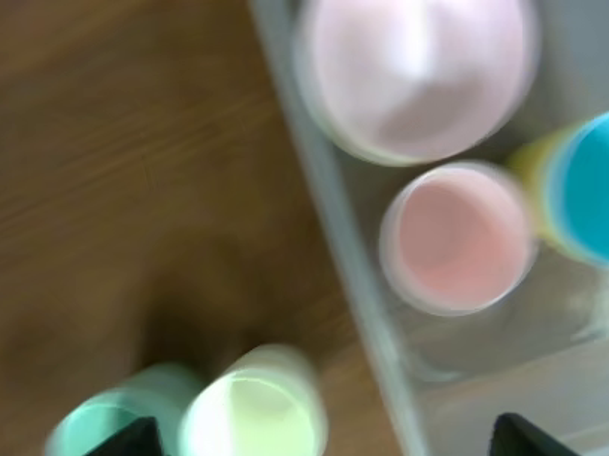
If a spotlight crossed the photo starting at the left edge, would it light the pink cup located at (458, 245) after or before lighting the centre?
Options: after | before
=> after
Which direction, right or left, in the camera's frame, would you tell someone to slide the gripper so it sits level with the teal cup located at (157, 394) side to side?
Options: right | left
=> left
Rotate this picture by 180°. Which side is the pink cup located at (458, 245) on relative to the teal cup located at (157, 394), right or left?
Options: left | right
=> left
